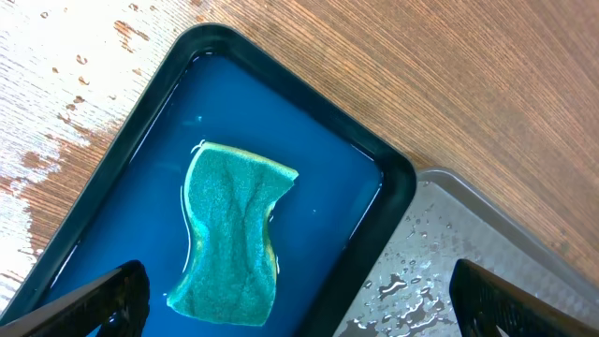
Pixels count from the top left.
Q1. What's the camera depth reading for the green sponge, in inches?
A1. 7.6 inches

Q2. So is the green sponge left of the fingers, or right of them?
A2. left

